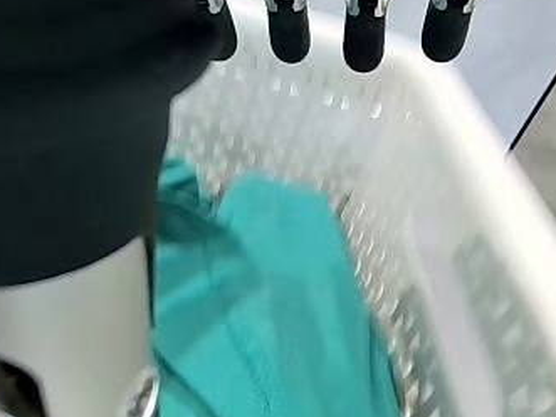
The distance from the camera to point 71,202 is 57 millimetres.
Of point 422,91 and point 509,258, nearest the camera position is point 509,258.
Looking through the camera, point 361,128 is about 311 millimetres away.
